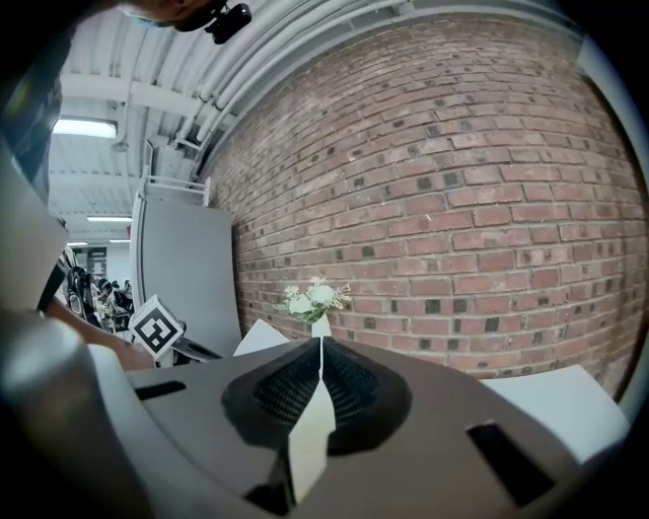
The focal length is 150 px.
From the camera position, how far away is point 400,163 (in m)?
0.40

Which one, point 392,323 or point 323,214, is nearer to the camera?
point 392,323

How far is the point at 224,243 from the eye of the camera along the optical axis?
0.80m

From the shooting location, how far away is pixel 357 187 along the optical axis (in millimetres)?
478

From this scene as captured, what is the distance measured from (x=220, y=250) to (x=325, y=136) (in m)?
0.79

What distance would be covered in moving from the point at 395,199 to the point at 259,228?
0.68 metres

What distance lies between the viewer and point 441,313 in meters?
0.35

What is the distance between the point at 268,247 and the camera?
0.74 meters

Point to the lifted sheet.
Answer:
(261,340)

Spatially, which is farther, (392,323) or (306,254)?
(306,254)

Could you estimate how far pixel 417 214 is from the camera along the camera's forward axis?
1.260 feet

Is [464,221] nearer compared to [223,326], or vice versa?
[464,221]

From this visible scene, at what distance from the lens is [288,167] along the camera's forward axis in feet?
2.14

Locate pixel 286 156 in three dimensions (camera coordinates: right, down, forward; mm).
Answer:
(-184, -517, 657)

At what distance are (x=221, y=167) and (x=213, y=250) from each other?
983mm

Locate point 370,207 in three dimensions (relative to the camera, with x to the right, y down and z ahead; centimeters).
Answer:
(14.8, -17.1, 45.8)

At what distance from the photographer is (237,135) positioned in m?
1.00

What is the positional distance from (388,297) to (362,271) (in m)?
0.12
